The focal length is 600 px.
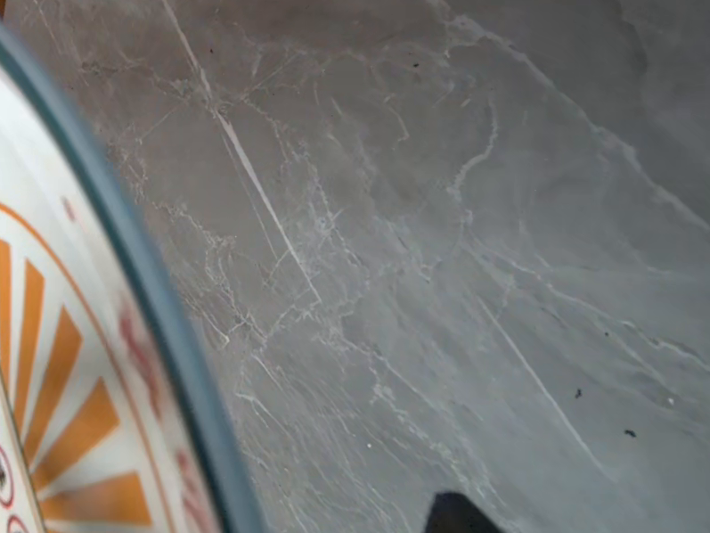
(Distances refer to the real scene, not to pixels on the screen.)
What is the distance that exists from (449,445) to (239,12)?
0.25 metres

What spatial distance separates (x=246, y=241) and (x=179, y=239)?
0.06 metres

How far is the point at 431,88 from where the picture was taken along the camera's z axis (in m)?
0.28

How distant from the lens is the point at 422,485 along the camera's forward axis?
282mm

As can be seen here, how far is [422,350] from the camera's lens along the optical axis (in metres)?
0.28

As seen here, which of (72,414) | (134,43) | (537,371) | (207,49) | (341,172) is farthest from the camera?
(134,43)

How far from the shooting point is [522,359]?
0.26 meters

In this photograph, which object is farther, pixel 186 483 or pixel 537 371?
pixel 537 371

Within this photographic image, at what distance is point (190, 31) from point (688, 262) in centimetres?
29.7

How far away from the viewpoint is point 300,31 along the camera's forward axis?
1.079ft

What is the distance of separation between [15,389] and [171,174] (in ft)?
1.03

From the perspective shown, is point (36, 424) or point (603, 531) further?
point (603, 531)

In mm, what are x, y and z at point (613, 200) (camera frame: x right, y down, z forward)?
(85, -24, 246)

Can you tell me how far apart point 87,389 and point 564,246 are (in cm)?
20.8

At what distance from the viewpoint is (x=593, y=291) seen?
24.9 centimetres

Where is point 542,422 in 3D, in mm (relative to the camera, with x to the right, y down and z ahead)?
(62, 50, 257)

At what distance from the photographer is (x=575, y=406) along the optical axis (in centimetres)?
25.2

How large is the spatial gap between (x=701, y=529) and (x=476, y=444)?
6.8 centimetres

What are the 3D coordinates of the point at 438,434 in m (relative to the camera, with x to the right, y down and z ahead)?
(0.029, 0.063, 0.279)

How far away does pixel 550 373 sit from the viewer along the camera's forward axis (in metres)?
0.26

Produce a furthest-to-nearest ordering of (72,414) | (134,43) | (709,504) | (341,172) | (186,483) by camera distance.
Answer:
(134,43), (341,172), (709,504), (72,414), (186,483)

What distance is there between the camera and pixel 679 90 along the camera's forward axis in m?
0.24

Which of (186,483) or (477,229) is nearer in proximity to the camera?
(186,483)
